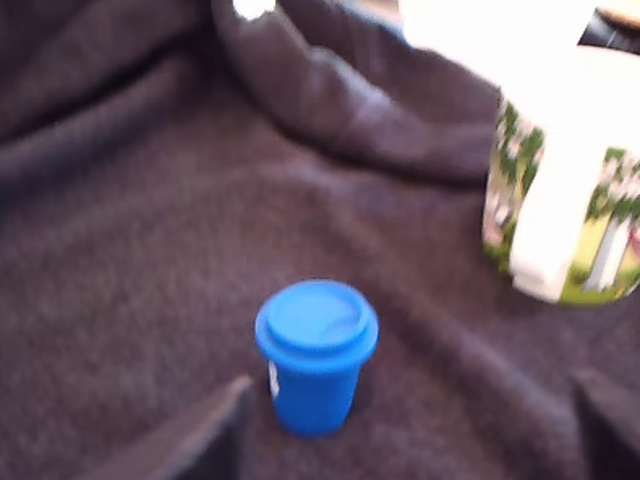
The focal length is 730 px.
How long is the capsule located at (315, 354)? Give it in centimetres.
4.5 centimetres

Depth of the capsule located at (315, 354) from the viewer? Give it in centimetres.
20.0 centimetres

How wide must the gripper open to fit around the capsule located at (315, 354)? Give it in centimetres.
3.1 centimetres

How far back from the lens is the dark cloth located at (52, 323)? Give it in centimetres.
25.0 centimetres

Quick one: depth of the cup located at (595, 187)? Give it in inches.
10.1 inches

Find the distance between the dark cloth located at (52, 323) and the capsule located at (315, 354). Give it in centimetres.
10.6 centimetres

